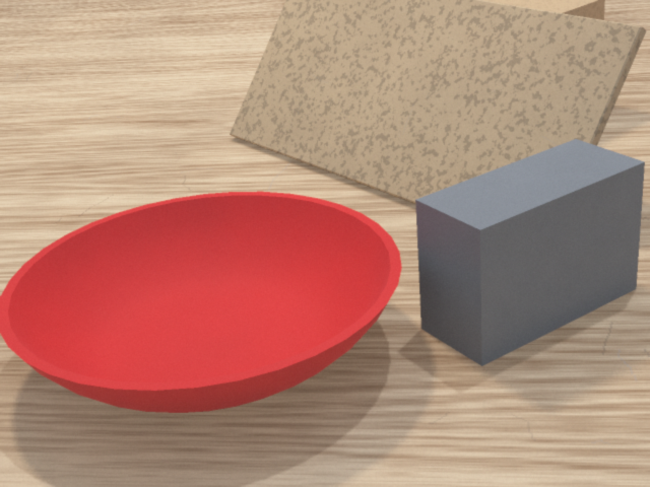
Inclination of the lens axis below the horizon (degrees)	27 degrees
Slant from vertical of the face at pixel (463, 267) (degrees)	0 degrees
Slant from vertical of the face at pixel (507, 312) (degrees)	0 degrees
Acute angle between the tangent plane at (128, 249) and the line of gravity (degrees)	38 degrees
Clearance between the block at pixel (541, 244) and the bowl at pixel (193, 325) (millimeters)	5 millimetres
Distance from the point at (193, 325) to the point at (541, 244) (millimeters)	102 millimetres
